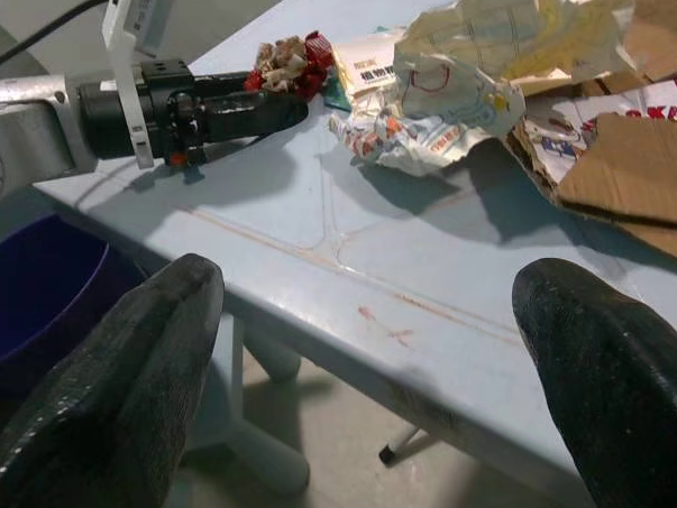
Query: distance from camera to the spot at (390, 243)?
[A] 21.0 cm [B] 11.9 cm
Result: A
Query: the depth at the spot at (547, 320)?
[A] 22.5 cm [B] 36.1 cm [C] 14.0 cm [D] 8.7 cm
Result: D
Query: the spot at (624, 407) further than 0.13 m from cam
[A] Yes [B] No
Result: B
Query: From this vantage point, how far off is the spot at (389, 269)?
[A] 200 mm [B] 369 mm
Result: A
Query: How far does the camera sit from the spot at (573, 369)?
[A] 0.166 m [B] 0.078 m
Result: B
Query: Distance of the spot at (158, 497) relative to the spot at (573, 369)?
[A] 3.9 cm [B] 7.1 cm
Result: B
